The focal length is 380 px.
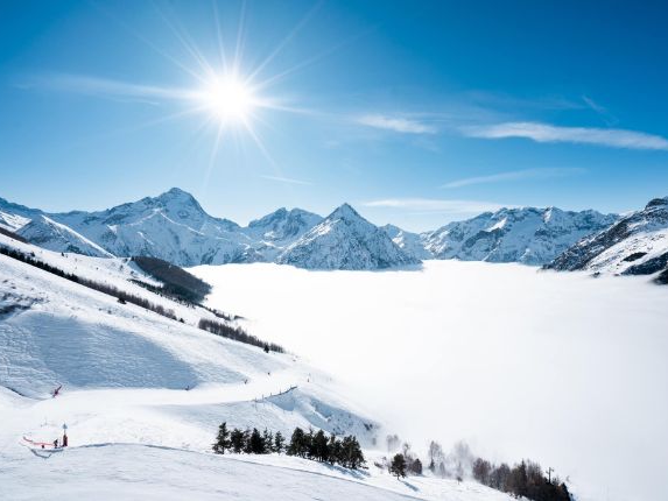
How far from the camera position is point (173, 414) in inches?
2416

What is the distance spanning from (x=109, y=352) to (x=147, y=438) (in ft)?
165

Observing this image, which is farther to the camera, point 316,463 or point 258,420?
point 258,420

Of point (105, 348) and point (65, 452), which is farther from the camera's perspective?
point (105, 348)

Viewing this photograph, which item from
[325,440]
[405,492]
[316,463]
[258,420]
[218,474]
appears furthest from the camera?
[258,420]

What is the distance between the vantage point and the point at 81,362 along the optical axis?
71901 millimetres

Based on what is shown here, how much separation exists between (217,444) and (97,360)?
163ft

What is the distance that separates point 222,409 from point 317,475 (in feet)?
181

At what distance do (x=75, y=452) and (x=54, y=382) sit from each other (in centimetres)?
5498

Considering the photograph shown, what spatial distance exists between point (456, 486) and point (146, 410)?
46639 millimetres

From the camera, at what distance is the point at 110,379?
236 feet

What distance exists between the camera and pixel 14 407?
5290 cm

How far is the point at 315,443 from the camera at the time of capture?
4883cm

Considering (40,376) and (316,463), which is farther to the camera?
(40,376)

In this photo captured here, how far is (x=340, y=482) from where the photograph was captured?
22412mm

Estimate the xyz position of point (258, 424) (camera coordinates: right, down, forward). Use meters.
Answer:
(-14.67, 33.97, 74.97)

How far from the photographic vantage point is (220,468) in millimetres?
21030

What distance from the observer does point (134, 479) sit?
18.4 metres

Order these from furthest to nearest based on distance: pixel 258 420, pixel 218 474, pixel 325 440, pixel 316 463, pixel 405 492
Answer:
pixel 258 420 > pixel 325 440 > pixel 316 463 > pixel 405 492 > pixel 218 474

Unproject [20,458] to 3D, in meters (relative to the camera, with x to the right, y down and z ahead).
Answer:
(-16.22, 10.78, 20.41)

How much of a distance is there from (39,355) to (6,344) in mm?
5225

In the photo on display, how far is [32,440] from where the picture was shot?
2486 centimetres

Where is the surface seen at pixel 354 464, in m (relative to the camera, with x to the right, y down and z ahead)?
(2.79, 27.72, 49.35)
